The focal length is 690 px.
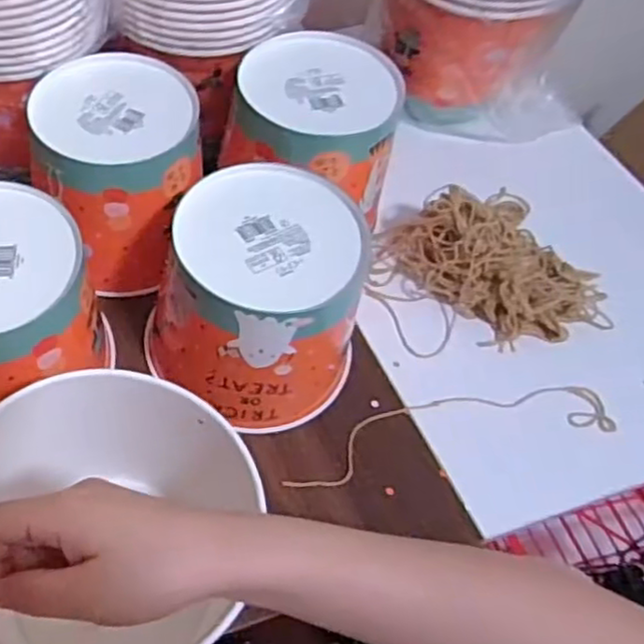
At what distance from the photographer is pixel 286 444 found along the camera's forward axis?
52.9 centimetres

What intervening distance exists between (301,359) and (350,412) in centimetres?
10.3

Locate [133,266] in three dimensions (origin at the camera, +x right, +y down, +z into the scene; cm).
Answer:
(-16.1, -4.6, 55.6)

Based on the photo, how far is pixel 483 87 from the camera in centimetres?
71.8

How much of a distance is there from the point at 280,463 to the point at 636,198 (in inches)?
19.58

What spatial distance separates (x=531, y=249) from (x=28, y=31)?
45.5 cm

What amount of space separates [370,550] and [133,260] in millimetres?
338

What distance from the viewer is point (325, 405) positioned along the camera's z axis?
554 millimetres

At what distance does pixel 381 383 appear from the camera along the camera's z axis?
57.9cm

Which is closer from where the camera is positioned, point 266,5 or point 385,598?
point 385,598

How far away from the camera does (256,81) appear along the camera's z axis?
55.8 cm

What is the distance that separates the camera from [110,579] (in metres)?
0.272

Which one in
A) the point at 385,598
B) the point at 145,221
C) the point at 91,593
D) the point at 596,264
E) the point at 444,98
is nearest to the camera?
the point at 91,593

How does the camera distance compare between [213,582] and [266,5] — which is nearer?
[213,582]

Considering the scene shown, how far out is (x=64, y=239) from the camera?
42.9 centimetres

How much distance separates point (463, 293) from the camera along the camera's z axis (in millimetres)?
617

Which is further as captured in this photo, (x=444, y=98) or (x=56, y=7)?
(x=444, y=98)

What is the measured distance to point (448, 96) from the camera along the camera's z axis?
733 mm

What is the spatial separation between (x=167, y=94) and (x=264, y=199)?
0.135 metres

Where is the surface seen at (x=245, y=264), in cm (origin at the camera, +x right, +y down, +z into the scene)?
(-5.4, -3.7, 45.2)

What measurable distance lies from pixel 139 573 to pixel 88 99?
388 mm

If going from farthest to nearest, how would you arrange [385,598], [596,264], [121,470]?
[596,264] > [121,470] > [385,598]

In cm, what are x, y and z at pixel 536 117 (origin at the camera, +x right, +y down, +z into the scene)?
(20.5, -20.9, 78.1)
